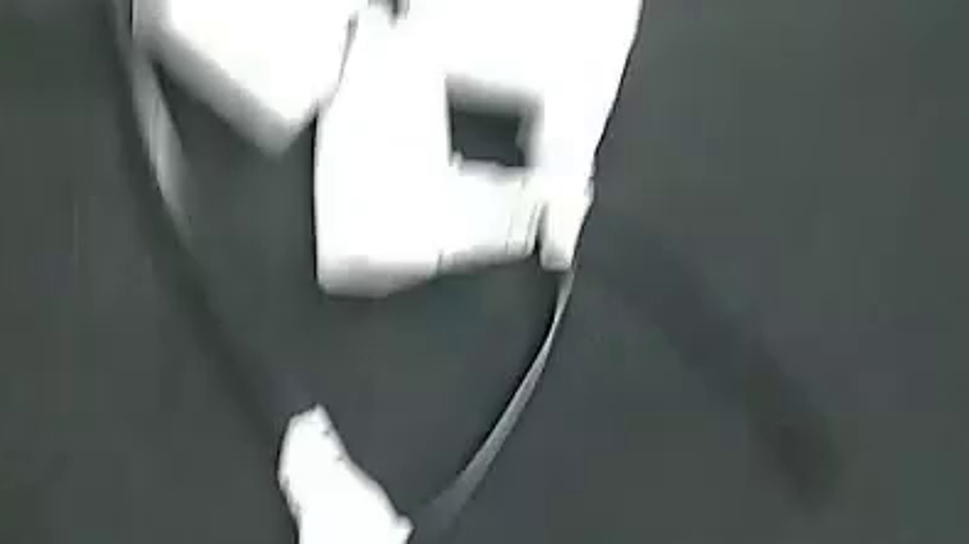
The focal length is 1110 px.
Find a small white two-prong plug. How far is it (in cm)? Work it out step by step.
Location: (342, 506)
Endpoints: (290, 511), (383, 490)
Apparent size = √((383 − 290)² + (511 − 490)²) = 95 px
True size ≈ 2.6 cm
Depth = focal length × true size / apparent size = 1110 × 2.6 / 95 = 30.4 cm
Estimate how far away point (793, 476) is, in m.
0.335
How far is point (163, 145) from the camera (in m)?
0.282
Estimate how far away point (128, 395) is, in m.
0.280
